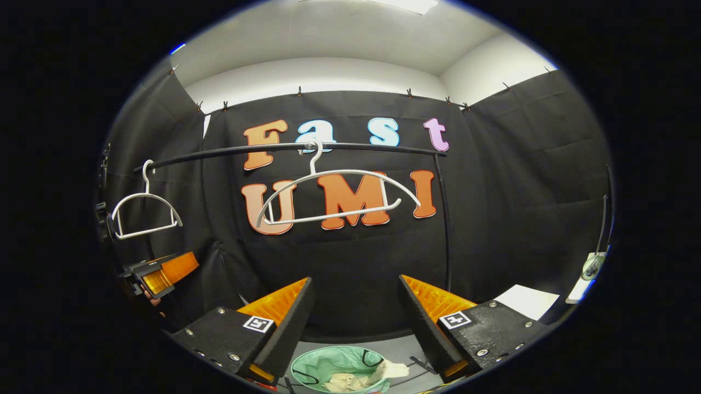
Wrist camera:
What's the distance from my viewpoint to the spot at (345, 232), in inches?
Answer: Around 36.0 inches.
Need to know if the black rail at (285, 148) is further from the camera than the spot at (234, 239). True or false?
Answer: false
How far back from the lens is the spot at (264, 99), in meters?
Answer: That's 0.987 meters.
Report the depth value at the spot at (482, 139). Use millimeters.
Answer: 1032 millimeters from the camera.
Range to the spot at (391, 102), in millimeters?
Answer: Roughly 1053 millimeters from the viewpoint.
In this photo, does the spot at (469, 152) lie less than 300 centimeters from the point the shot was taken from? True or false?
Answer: true
